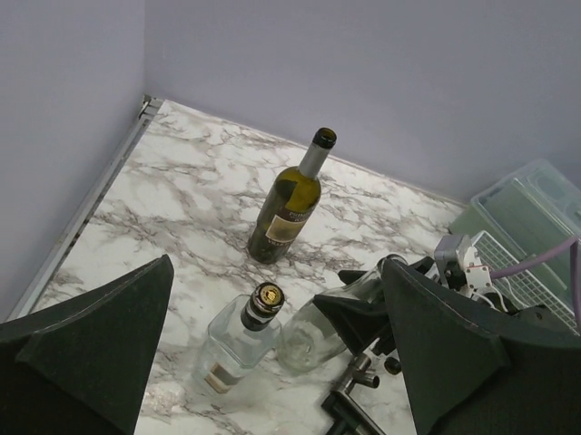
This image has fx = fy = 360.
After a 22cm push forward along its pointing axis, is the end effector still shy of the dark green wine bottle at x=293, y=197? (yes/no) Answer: Yes.
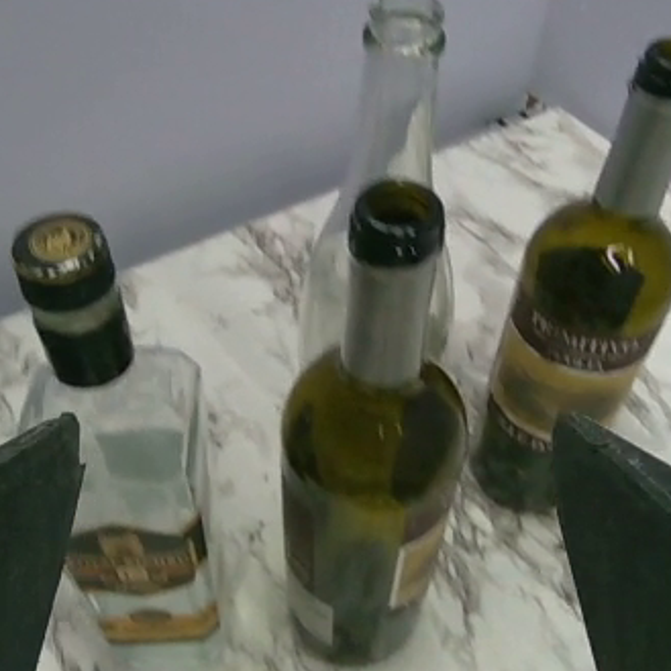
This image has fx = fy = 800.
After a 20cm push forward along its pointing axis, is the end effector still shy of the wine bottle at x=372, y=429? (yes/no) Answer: No.
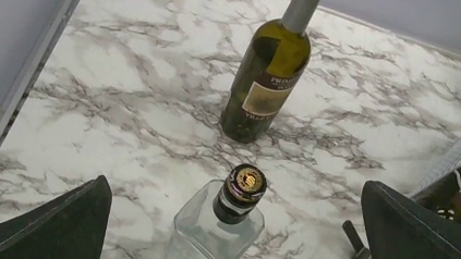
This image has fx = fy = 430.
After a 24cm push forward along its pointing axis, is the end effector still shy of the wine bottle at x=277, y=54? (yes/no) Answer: Yes.
